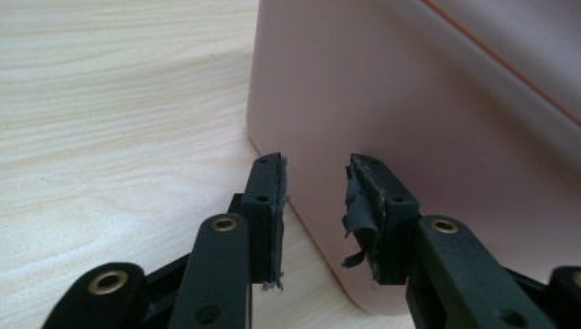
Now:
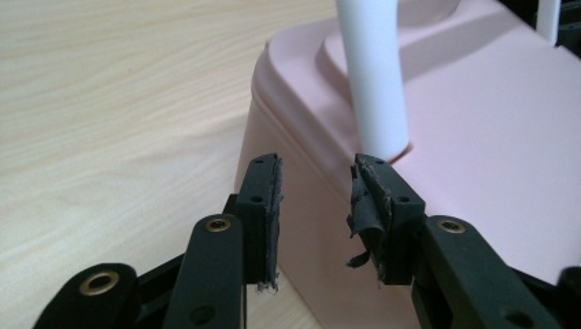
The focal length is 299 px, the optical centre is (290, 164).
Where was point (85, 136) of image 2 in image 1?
[151, 124]
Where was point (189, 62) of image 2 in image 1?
hidden
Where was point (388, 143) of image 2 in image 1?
moved
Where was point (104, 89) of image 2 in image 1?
[181, 73]
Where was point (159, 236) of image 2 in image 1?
hidden
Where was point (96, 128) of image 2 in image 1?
[165, 115]
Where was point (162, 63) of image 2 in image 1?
[249, 52]
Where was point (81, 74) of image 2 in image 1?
[157, 54]
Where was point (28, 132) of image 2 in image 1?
[86, 111]
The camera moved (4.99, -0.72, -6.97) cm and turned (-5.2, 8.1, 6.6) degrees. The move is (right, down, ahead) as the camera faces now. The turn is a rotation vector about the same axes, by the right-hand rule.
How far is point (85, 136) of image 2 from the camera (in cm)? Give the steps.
Same point in image 1: (151, 124)
Lens distortion: small
Corrected for the turn = (151, 124) rotated by (5.2, -8.1, -6.6) degrees = (87, 112)
Shift in y = 112 - 136 = -24 px
Pixels from centre = 112 - 164 = -52 px
Depth = (focal length · move down - pixels from centre · move ahead) / shift = (299 · (-0.72) - (-52) · (-6.97)) / (-24) = (-215.28 - 362.44) / (-24) = -577.72 / (-24) = 24.1 cm
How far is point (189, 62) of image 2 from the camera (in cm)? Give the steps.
Same point in image 1: hidden, so can't triangulate
Depth ≈ 31.5 cm
